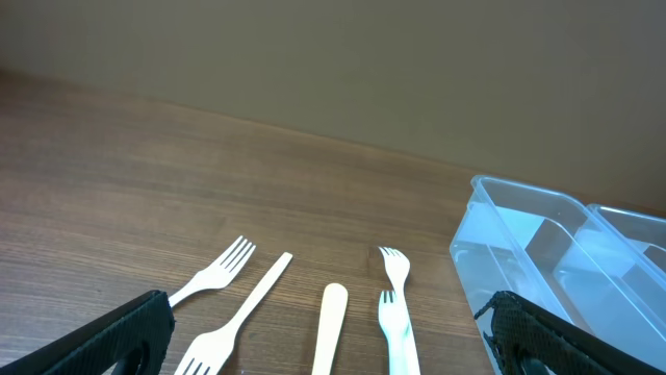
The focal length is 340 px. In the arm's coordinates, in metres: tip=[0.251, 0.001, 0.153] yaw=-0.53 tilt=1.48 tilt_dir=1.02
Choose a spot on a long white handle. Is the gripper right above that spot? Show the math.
Long white handle: pixel (269, 279)
Where the gripper would land: below the picture
Offset right in the picture ≈ -0.022 m
Offset up in the picture ≈ 0.159 m
Picture right, in the arm's axes = (cos(yaw), sin(yaw)) = (cos(-0.53), sin(-0.53)) = (0.863, -0.506)
Picture up, in the arm's axes = (-sin(yaw), cos(yaw)) = (0.506, 0.863)
Move = offset right × picture right + offset up × picture up = -0.022 × (0.863, -0.506) + 0.159 × (0.506, 0.863) = (0.061, 0.148) m
Goal = tip + move = (0.251, 0.001) + (0.061, 0.148) = (0.312, 0.149) m
Distance to move = √(0.061² + 0.148²) = 0.160 m
Lined up (within 0.02 m)? 0.160 ≥ 0.02, so no
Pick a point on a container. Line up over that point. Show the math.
Container: pixel (537, 249)
Where the gripper would land: below the picture
Offset right in the picture ≈ 0.291 m
Offset up in the picture ≈ 0.251 m
Picture right, in the arm's axes = (cos(yaw), sin(yaw)) = (cos(-0.53), sin(-0.53)) = (0.863, -0.506)
Picture up, in the arm's axes = (-sin(yaw), cos(yaw)) = (0.506, 0.863)
Move = offset right × picture right + offset up × picture up = 0.291 × (0.863, -0.506) + 0.251 × (0.506, 0.863) = (0.378, 0.069) m
Goal = tip + move = (0.251, 0.001) + (0.378, 0.069) = (0.629, 0.070) m
Distance to move = √(0.378² + 0.069²) = 0.384 m
Lined up to begin with (within 0.02 m)? 0.384 ≥ 0.02, so no
